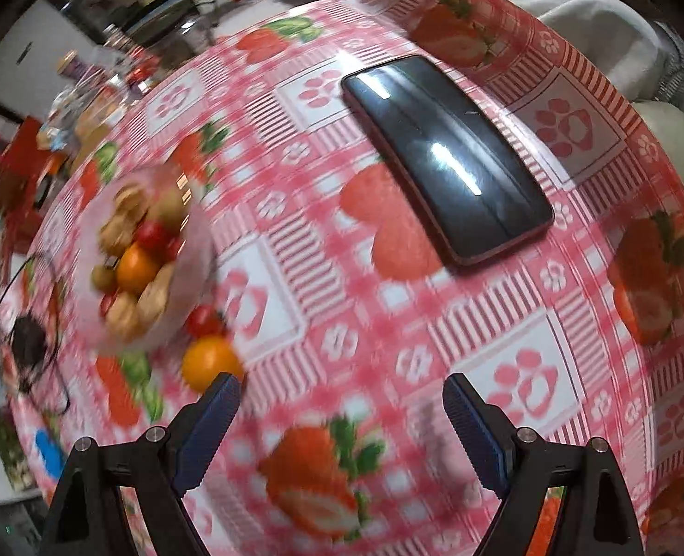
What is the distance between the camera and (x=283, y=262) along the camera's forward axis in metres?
0.172

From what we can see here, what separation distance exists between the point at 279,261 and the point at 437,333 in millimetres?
102

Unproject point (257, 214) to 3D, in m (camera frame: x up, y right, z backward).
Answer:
(0.043, -0.056, -0.183)

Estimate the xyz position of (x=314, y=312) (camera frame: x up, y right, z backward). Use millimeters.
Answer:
(-20, -16, -162)

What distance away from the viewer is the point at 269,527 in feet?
0.448

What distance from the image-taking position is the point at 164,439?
0.196 ft

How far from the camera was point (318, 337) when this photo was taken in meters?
0.158

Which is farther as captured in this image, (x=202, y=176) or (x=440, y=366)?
(x=202, y=176)

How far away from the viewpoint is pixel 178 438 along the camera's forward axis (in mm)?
62

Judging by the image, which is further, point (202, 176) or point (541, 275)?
point (202, 176)

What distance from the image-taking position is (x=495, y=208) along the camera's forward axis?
0.142 metres

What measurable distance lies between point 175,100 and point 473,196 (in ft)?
1.063

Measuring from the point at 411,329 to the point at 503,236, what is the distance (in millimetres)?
73

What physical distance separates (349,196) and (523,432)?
0.154 metres

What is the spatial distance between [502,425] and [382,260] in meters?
0.111

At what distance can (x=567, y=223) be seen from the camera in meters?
0.142

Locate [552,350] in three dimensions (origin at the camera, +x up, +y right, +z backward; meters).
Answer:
(-0.040, 0.124, -0.130)

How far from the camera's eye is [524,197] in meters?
0.140

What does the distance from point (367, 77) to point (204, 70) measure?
0.214 metres

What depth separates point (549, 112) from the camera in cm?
15.4
